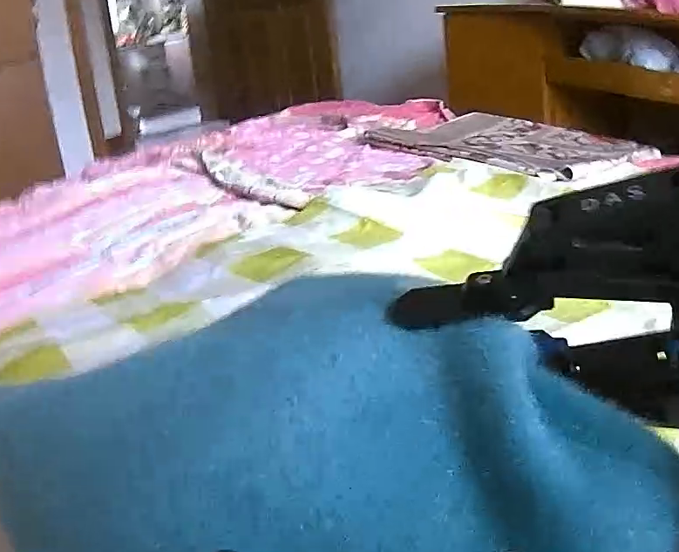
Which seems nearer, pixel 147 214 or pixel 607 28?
pixel 147 214

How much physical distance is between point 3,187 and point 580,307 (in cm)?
210.5

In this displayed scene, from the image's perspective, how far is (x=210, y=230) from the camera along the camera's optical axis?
0.700m

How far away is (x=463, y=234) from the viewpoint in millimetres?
591

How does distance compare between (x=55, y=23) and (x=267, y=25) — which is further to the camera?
(x=267, y=25)

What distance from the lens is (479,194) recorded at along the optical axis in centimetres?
69.7

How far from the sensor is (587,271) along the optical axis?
205 mm

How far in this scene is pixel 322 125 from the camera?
1261 mm

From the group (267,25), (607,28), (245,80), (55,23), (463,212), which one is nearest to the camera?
(463,212)

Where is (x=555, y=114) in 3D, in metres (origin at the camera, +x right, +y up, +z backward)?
(0.516, 0.412, -1.502)

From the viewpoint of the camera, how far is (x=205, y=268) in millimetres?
590

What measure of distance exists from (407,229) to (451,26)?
1255 millimetres

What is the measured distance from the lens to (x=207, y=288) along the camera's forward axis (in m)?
0.548

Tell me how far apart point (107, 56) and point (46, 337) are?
3.806 m

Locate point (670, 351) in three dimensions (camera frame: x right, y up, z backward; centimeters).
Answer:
(12.0, -2.3, -21.3)

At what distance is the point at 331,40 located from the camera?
2.470m

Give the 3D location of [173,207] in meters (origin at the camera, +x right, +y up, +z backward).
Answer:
(-0.210, 0.093, -0.810)

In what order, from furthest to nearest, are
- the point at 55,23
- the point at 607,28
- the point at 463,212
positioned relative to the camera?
the point at 55,23 → the point at 607,28 → the point at 463,212

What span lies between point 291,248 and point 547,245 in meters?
0.410

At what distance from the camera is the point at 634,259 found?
0.644 feet

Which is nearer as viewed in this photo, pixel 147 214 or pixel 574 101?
pixel 147 214

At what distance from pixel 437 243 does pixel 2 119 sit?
1.941 metres

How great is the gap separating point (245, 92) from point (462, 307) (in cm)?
312.5
